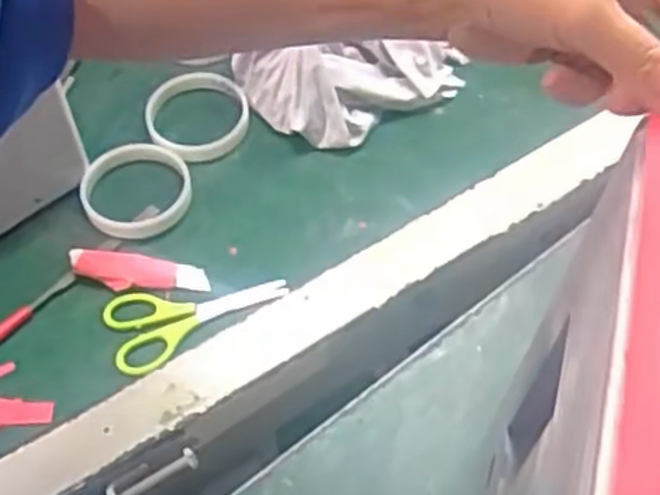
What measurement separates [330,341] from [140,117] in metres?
0.254

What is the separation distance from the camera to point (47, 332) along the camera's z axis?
631 mm

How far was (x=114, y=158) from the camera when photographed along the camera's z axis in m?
0.708

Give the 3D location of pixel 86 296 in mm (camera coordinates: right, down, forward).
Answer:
(-177, 35, 647)

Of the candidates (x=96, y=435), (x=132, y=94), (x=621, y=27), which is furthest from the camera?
(x=132, y=94)

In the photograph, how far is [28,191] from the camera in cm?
68.3

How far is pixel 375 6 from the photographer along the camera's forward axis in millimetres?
338

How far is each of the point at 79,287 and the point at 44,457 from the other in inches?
5.17

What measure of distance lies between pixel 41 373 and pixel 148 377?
75mm

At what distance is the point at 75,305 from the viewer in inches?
25.33

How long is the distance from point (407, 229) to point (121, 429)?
256 millimetres

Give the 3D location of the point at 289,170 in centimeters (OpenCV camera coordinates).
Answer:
(-3.3, -6.2, 72.8)

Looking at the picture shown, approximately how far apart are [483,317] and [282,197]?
18.6 centimetres

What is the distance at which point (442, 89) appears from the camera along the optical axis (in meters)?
0.756

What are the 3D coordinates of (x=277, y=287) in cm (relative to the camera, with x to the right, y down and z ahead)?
(-3.8, 2.9, 65.1)

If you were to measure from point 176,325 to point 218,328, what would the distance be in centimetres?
3.0

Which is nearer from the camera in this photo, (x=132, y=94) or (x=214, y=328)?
(x=214, y=328)

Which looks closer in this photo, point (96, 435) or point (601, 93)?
point (601, 93)

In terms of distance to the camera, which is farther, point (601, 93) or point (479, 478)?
point (479, 478)

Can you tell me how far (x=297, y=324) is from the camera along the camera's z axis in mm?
630

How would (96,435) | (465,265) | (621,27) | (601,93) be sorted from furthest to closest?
(465,265)
(96,435)
(601,93)
(621,27)

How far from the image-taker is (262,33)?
1.215ft

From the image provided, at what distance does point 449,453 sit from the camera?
595 mm
